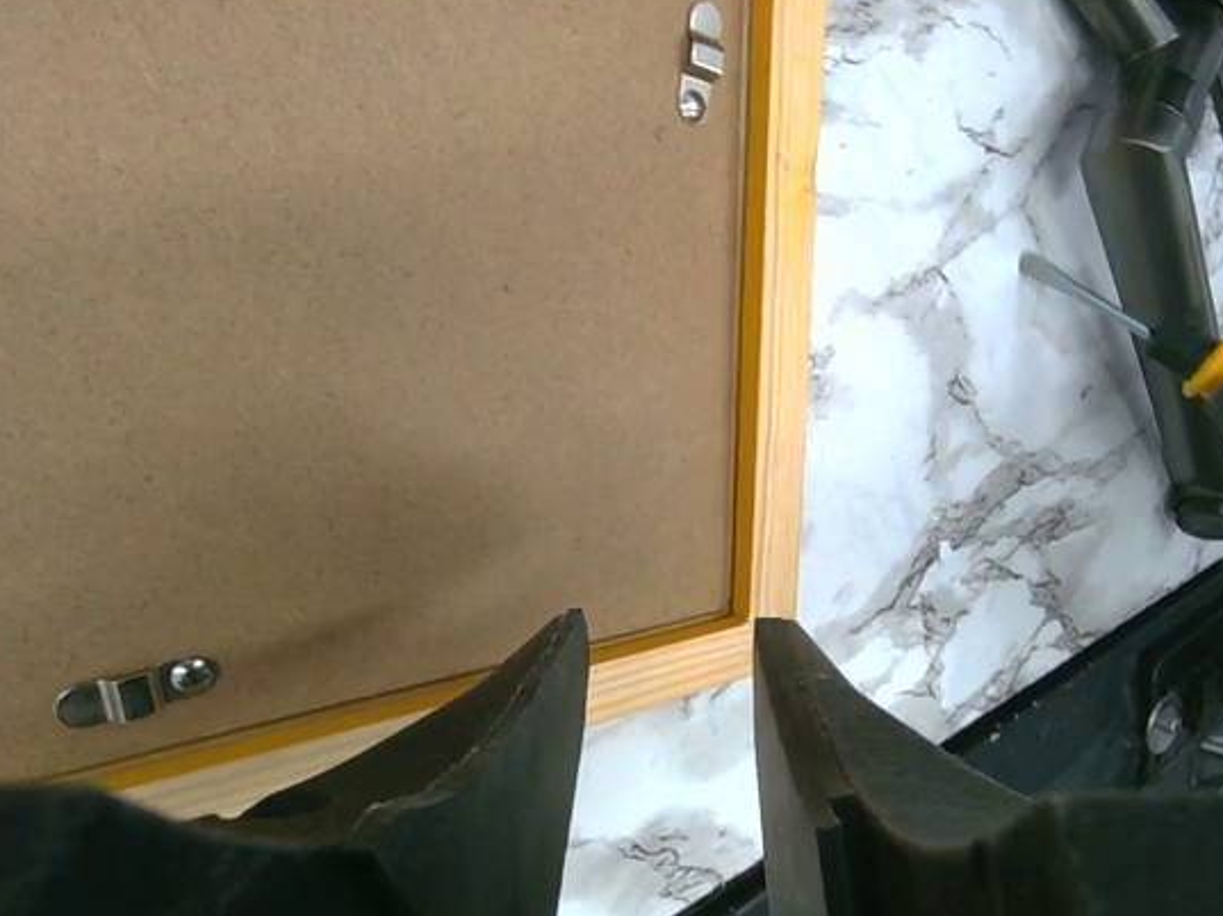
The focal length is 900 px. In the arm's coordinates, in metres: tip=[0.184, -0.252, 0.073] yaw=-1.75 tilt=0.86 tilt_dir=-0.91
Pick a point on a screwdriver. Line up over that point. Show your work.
Screwdriver: pixel (1205, 363)
Going straight down, the gripper lands at: (542, 569)
Gap right in the picture ≈ 0.188 m
Gap up in the picture ≈ 0.034 m
Picture right, in the arm's axes = (cos(yaw), sin(yaw)) = (cos(-1.75), sin(-1.75)) = (-0.178, -0.984)
Picture up, in the arm's axes = (-sin(yaw), cos(yaw)) = (0.984, -0.178)
Move = gap right × picture right + gap up × picture up = 0.188 × (-0.178, -0.984) + 0.034 × (0.984, -0.178) = (0.000, -0.191) m
Target = tip + move = (0.184, -0.252) + (0.000, -0.191) = (0.184, -0.443) m
Length of the move = √(0.000² + (-0.191)²) = 0.191 m
Lined up before the move (within 0.02 m)? 0.191 ≥ 0.02, so no
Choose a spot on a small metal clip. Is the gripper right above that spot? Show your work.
Small metal clip: pixel (704, 60)
Going straight down, the gripper lands at: (542, 569)
Gap right in the picture ≈ 0.039 m
Gap up in the picture ≈ 0.101 m
Picture right, in the arm's axes = (cos(yaw), sin(yaw)) = (cos(-1.75), sin(-1.75)) = (-0.178, -0.984)
Picture up, in the arm's axes = (-sin(yaw), cos(yaw)) = (0.984, -0.178)
Move = gap right × picture right + gap up × picture up = 0.039 × (-0.178, -0.984) + 0.101 × (0.984, -0.178) = (0.092, -0.056) m
Target = tip + move = (0.184, -0.252) + (0.092, -0.056) = (0.276, -0.308) m
Length of the move = √(0.092² + (-0.056)²) = 0.108 m
Lined up (within 0.02 m)? 0.108 ≥ 0.02, so no
